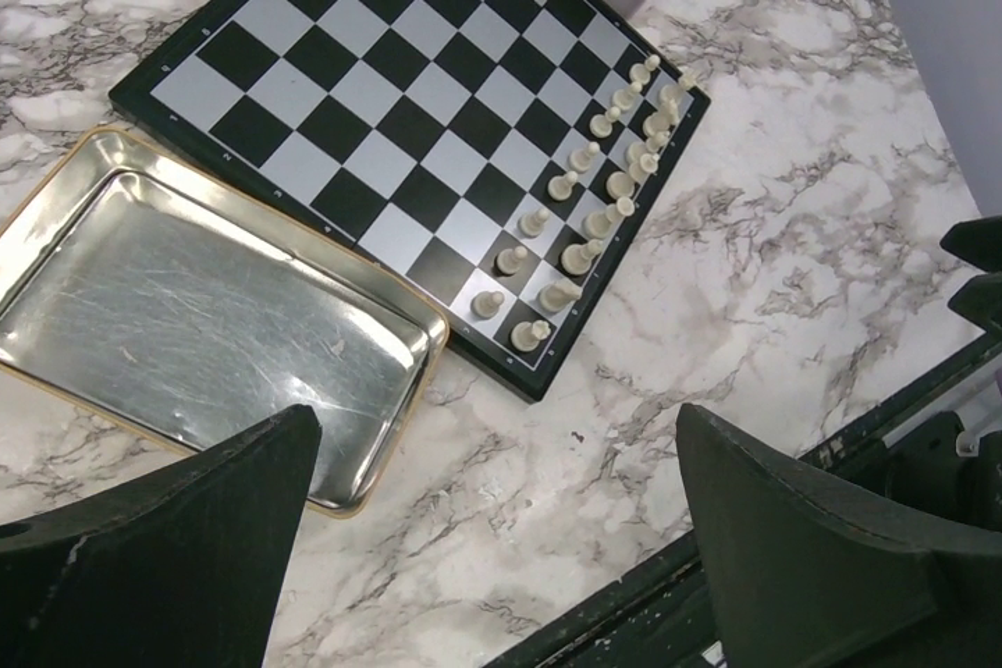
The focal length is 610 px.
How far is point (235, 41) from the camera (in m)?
0.332
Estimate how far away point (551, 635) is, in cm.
36.0
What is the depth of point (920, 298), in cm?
54.5
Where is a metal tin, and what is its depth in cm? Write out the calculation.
Position in the image: (156, 298)
Edge pixels: (140, 428), (254, 201)
Size in the image = sqrt((254 - 140)^2 + (428 - 201)^2) = 254 px
Actual size: about 12.7 cm
Depth = focal length * actual size / size in the image = 610 * 12.7 / 254 = 30.5 cm
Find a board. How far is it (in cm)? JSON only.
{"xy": [390, 114], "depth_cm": 36.0}
